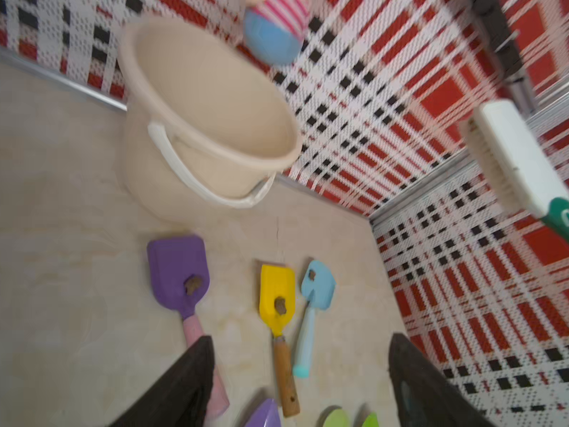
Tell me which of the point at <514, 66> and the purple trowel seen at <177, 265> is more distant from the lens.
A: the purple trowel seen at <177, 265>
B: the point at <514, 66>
B
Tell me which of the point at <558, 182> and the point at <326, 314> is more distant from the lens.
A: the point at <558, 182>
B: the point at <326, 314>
B
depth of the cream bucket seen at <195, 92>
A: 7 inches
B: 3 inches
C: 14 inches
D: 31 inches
C
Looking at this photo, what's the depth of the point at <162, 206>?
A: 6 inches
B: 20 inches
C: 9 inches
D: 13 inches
D
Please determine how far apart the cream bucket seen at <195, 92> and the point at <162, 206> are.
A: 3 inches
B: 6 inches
B
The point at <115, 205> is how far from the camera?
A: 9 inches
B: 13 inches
B
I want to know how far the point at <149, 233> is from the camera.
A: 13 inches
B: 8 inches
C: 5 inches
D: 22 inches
A
